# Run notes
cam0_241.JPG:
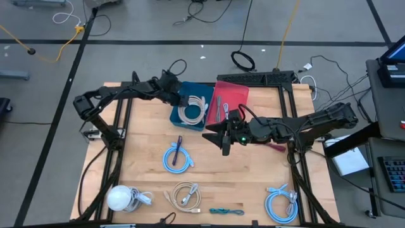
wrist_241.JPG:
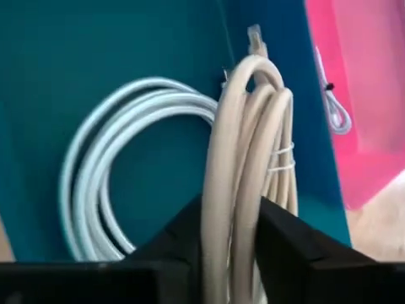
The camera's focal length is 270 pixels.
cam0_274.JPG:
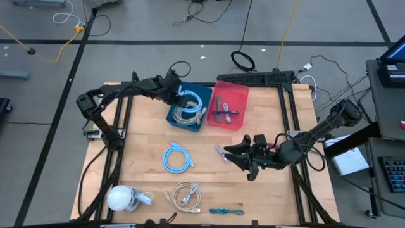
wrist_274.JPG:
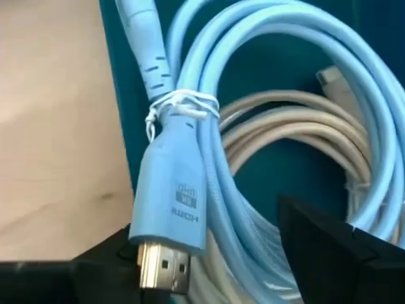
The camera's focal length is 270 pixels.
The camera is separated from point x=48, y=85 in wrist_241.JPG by 14.6 centimetres.
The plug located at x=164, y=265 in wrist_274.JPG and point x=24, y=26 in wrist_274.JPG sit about 15.5 centimetres from each other.
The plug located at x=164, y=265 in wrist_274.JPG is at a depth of 6.4 centimetres.
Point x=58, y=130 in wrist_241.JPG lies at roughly 14.8 centimetres from the camera.
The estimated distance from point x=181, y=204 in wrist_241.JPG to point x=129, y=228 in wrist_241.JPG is 3.9 centimetres.
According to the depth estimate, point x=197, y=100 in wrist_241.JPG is 18.3 centimetres from the camera.
